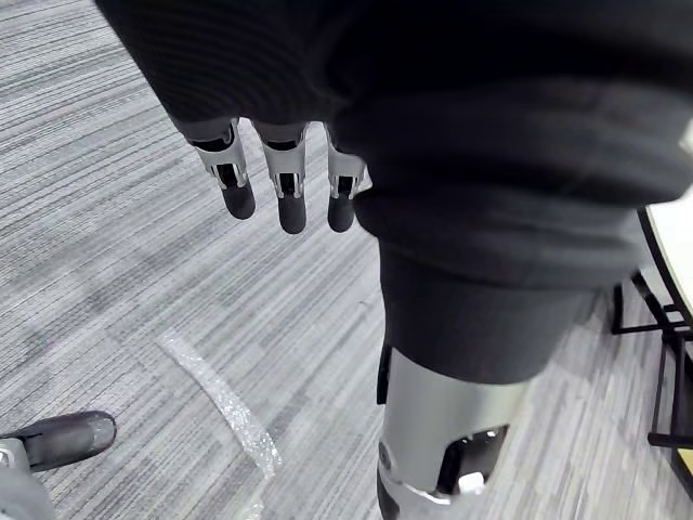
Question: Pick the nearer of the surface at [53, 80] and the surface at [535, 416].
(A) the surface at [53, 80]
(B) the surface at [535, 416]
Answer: A

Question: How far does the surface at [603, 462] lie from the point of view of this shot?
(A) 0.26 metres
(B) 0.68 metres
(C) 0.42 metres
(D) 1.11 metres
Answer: D

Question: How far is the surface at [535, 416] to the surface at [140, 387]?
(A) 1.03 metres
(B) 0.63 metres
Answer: A

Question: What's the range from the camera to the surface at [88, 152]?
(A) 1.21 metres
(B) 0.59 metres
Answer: B

